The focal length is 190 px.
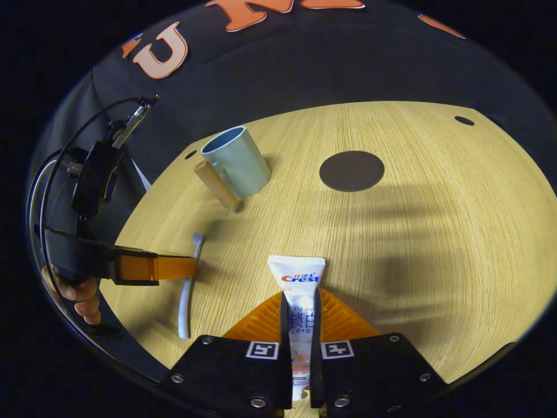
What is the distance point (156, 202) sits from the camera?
46.7 cm

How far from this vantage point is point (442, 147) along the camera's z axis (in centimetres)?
20.2

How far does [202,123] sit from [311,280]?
778 mm

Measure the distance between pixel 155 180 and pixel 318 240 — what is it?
1020 mm

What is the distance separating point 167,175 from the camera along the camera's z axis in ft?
1.930

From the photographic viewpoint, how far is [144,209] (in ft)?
1.597

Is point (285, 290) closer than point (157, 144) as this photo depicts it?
Yes

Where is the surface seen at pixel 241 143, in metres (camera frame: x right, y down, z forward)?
(-0.051, -0.099, 0.231)

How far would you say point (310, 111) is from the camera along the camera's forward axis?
0.469 m

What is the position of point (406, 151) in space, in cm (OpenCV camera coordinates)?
(20.1, -10.8, 22.9)

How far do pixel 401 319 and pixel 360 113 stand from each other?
46.6 centimetres

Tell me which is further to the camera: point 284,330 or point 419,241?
point 419,241

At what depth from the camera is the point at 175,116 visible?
23.52 inches

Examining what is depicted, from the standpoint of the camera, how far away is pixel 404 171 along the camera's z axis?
0.207 m

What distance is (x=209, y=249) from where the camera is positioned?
248 millimetres

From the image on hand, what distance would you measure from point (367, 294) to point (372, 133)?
31.3 centimetres

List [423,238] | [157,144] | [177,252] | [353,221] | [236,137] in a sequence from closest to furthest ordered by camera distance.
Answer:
1. [423,238]
2. [353,221]
3. [236,137]
4. [177,252]
5. [157,144]

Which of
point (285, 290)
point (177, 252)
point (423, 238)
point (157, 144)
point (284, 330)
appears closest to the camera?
point (284, 330)

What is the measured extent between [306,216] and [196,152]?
546 mm

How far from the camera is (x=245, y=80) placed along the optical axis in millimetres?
441

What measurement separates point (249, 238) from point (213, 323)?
13.2cm

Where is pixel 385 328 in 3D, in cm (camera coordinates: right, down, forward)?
(8.8, 11.6, 10.5)

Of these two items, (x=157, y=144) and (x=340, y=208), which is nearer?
(x=340, y=208)
